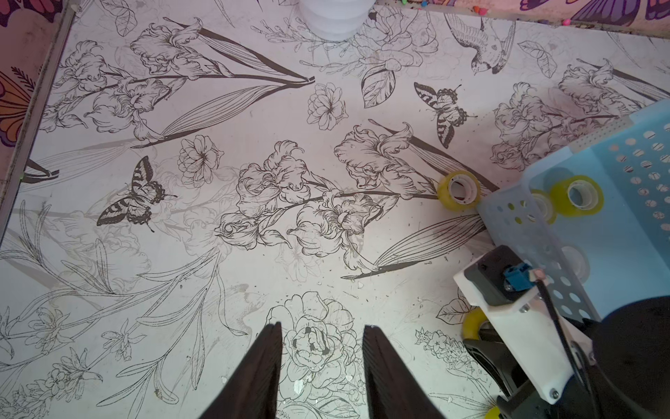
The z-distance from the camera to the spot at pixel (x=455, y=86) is 0.334 m.
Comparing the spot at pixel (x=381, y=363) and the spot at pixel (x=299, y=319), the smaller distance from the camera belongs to the spot at pixel (x=381, y=363).
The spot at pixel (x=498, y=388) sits 0.264 m from the camera.
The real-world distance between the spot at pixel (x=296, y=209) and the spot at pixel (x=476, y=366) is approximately 0.268 m.
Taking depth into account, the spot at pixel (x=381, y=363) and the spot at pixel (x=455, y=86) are 0.373 m apart.
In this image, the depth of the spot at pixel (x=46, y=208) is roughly 0.278 m.
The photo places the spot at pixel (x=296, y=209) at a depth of 0.291 m.
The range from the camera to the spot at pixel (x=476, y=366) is 0.268 m.
